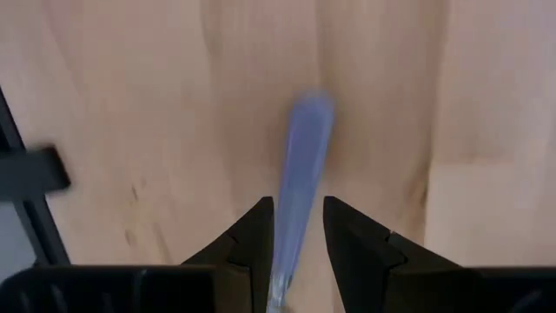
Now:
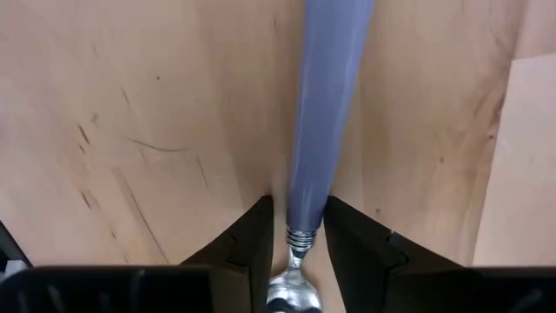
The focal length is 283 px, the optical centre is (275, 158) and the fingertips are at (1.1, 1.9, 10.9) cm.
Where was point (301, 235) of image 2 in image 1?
[282, 276]
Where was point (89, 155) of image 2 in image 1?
[138, 208]
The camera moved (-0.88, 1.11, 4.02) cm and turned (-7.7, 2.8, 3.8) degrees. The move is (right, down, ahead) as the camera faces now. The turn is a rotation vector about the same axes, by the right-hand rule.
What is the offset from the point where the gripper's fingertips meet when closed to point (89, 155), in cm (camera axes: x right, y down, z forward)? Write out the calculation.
Match in image 1: (138, 208)
Lens distortion: small
With the camera's turn undone = (138, 208) rotated by (7.7, -2.8, -3.8) degrees = (125, 180)
Disparity in x = 125 - 89 = 36 px
Pixels from centre = 125 - 275 = -150 px
Depth = (focal length · move right - pixels from centre · move ahead) / disparity = (283 · (-0.88) - (-150) · 4.02) / 36 = (-249.04 - (-603)) / 36 = 353.96 / 36 = 9.8 cm
Right of the camera = (x - centre x) · depth / focal length = (89 - 275) · 9.8 / 283 = -6.4 cm
Down from the camera = (y - centre y) · depth / focal length = (155 - 158) · 9.8 / 283 = -0.1 cm
From the fingertips = (right, down, depth) - fingertips = (-6.4, -0.1, 9.8) - (1.1, 1.9, 10.9) = (-7.5, -2.0, -1.1) cm
Would the fingertips close on that exact spot? no
